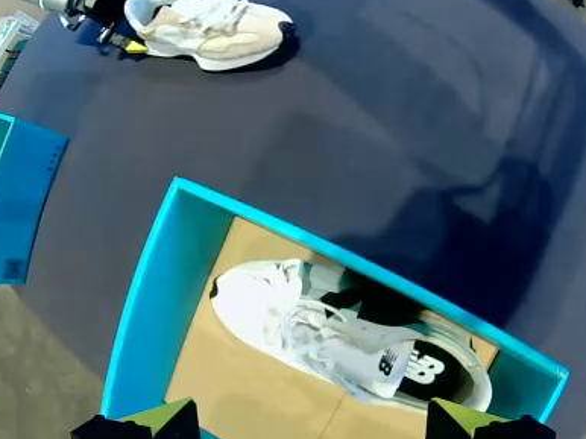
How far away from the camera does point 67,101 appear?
52.8 cm

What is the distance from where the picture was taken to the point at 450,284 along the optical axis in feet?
1.074

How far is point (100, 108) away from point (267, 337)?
0.508m

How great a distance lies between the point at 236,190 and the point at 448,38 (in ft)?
1.236

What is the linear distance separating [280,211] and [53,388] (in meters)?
2.028

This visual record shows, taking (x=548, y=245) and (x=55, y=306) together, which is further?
(x=55, y=306)

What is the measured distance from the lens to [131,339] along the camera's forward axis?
0.856 feet

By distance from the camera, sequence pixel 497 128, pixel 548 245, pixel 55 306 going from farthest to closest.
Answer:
pixel 55 306 → pixel 497 128 → pixel 548 245

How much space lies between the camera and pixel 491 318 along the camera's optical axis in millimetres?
309

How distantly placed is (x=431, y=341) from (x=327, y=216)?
0.185 metres

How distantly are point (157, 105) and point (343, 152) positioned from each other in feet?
0.994

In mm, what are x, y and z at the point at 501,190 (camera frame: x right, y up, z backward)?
(251, 47, -333)

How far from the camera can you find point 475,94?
359 millimetres

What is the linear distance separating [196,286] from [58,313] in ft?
1.086

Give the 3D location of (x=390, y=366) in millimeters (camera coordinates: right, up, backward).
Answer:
(78, -115, -226)

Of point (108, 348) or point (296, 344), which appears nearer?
point (296, 344)

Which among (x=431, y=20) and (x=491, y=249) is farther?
(x=431, y=20)

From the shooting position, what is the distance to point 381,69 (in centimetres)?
39.0

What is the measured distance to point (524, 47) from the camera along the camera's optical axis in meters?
0.355

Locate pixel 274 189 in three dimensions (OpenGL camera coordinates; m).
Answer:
(-0.023, 0.037, -0.389)

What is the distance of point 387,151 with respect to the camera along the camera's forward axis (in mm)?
369

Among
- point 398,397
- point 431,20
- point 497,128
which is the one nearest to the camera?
point 398,397

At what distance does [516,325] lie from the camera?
300 mm
